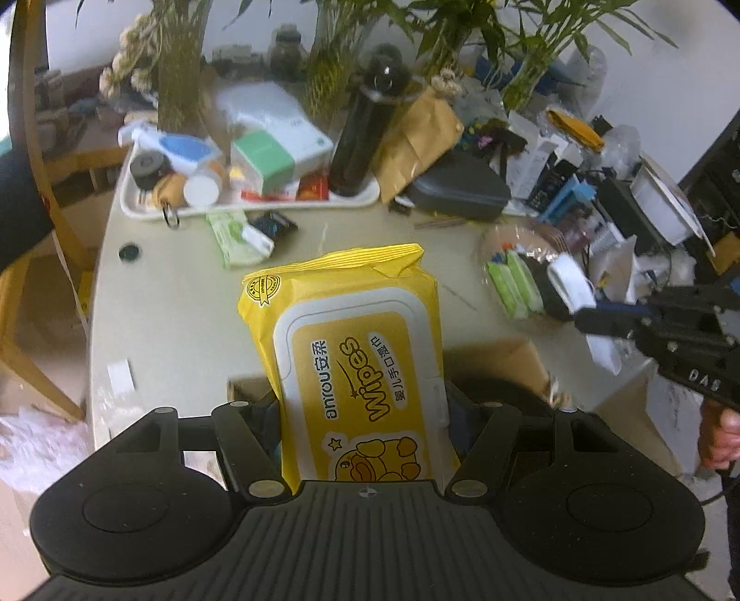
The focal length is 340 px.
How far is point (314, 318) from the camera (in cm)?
12.4
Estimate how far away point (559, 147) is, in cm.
62.2
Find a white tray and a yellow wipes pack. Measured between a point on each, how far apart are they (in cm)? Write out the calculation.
White tray: pixel (230, 201), depth ≈ 47.1 cm
Yellow wipes pack: pixel (345, 328), depth ≈ 12.2 cm
Difference in the image plane ≈ 26.0 cm
Depth difference = 47.1 - 12.2 = 34.9 cm
Total distance = √(difference in the image plane² + depth difference²) = √(26.0² + 34.9²) = 43.5 cm
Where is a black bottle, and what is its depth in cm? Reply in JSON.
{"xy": [386, 78], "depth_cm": 37.7}
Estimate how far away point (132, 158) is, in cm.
44.1
